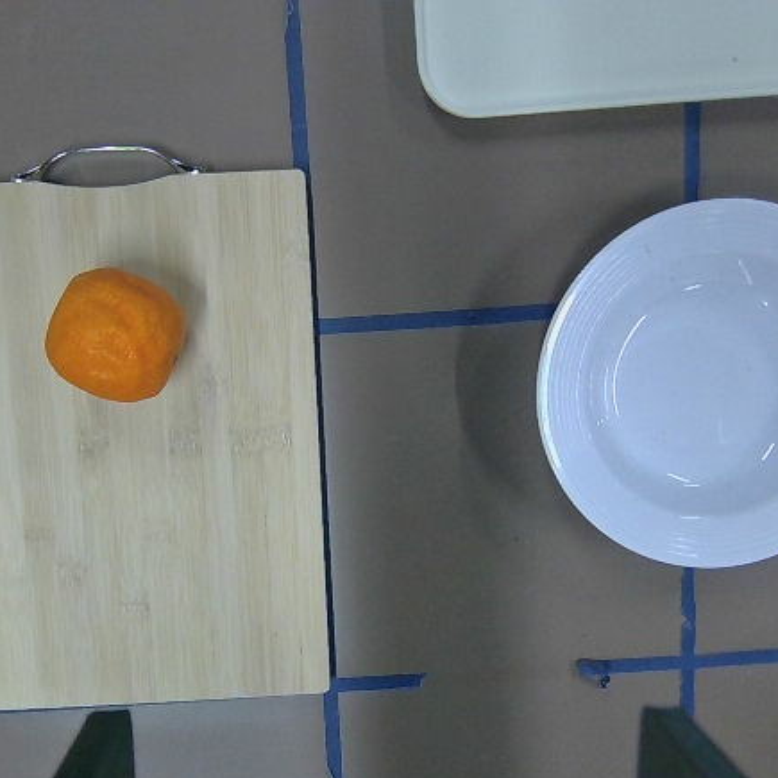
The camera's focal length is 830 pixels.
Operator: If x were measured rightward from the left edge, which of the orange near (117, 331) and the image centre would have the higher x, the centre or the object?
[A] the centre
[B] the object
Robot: [A] the centre
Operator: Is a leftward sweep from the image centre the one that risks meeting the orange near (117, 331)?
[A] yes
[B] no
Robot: [A] yes
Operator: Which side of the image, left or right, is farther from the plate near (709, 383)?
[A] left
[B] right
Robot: [A] left
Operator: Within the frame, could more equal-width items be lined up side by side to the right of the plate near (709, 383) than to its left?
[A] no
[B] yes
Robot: [A] no
